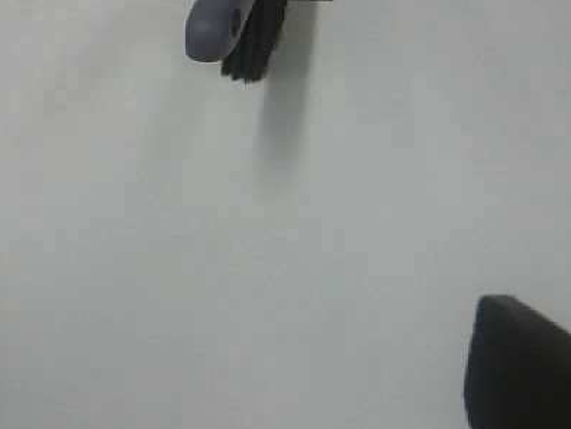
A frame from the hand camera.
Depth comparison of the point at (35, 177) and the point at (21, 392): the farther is the point at (35, 177).
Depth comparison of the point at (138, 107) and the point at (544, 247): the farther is the point at (138, 107).
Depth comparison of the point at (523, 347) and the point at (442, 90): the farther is the point at (442, 90).
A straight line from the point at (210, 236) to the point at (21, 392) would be 140 mm long.
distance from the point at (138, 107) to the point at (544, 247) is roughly 291 mm
